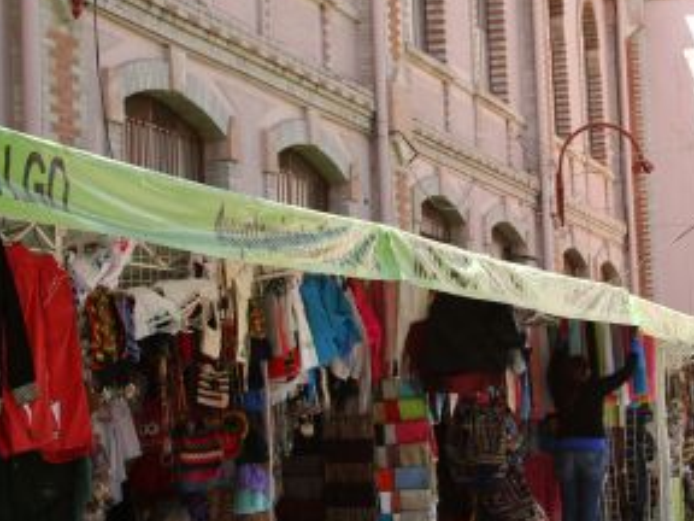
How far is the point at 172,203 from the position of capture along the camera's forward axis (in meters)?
7.95

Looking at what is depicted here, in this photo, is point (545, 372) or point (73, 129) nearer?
point (73, 129)

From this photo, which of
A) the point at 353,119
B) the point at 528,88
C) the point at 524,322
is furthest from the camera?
the point at 528,88

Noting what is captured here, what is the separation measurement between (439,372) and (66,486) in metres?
4.11

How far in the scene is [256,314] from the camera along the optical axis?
1030 cm

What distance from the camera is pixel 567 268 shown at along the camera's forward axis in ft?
89.3

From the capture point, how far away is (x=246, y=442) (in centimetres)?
1040

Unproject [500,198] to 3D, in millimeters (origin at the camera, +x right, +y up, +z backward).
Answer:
(1999, 802, -23292)

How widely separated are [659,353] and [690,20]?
15.6 metres

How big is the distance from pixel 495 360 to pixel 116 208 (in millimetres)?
5137

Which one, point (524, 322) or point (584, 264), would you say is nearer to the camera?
point (524, 322)

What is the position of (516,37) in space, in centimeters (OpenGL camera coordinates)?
(238, 313, -2488)

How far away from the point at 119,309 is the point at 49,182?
206cm

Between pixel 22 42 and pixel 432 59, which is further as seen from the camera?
pixel 432 59

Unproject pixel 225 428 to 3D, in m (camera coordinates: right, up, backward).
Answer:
(-0.68, -0.94, -10.16)

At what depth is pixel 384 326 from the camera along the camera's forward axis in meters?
11.8

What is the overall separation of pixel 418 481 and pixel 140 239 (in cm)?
445

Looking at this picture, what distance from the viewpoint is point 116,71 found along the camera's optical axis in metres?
12.8

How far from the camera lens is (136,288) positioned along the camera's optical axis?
9.42m

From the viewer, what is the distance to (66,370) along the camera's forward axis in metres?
8.05

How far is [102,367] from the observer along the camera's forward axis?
9.14 metres

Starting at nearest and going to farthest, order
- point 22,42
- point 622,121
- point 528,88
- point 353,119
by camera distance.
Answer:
point 22,42, point 353,119, point 528,88, point 622,121

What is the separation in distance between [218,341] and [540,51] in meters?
16.1
